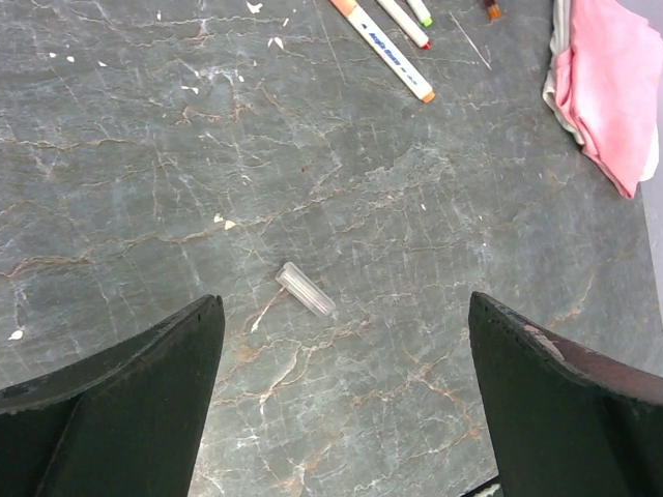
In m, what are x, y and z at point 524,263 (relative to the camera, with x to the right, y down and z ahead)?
(0.187, 0.014, 0.424)

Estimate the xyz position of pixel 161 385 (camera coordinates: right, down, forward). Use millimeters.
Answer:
(-38, 30, 101)

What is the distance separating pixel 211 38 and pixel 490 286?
11.39 inches

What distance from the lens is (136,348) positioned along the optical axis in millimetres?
100

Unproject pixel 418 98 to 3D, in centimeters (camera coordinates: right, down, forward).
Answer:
(7.1, -12.3, 36.5)

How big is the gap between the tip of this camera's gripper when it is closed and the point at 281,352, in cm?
12.9

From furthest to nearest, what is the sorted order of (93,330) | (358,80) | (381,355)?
(358,80)
(381,355)
(93,330)

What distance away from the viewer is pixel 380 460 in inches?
11.66

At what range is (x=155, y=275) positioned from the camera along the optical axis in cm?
23.2

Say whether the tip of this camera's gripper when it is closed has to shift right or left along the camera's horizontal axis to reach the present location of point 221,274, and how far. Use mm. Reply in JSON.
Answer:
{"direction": "left", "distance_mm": 66}

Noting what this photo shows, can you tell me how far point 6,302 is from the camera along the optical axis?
196mm

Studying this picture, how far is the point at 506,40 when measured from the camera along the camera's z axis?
1.507 feet

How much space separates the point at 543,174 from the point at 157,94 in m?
0.389

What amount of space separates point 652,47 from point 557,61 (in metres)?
0.206

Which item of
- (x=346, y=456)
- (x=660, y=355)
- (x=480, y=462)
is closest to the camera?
(x=346, y=456)

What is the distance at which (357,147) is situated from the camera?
0.321 meters

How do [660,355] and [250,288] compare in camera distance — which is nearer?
[250,288]

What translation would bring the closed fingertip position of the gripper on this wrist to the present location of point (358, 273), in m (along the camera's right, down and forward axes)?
(0.014, -0.002, 0.157)

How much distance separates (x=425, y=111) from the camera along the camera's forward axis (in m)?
0.369

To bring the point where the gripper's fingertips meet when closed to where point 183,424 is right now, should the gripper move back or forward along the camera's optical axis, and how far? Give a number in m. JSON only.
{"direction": "back", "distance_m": 0.036}

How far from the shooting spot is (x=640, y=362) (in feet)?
1.794

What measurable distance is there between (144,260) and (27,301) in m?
0.052

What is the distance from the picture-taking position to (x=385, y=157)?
1.100 feet

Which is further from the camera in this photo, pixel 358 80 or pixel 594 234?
pixel 594 234

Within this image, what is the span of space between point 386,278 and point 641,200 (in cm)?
51.2

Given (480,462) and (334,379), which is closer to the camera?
(334,379)

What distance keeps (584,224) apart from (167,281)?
18.51 inches
